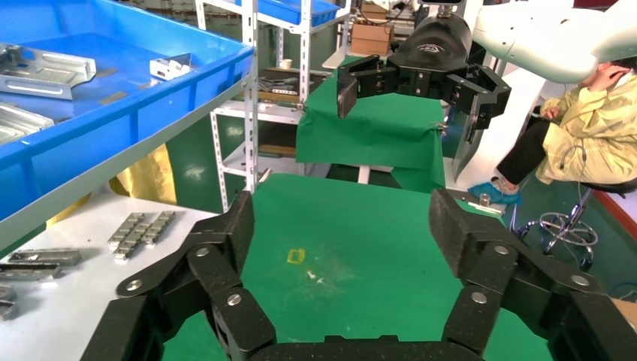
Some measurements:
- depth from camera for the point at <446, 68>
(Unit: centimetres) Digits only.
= 30.2
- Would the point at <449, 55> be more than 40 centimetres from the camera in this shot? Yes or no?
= no
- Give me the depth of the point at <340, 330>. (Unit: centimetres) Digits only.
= 44.9
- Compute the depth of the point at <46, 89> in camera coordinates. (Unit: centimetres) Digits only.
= 36.9
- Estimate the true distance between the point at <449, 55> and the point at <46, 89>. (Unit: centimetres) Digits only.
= 43.9
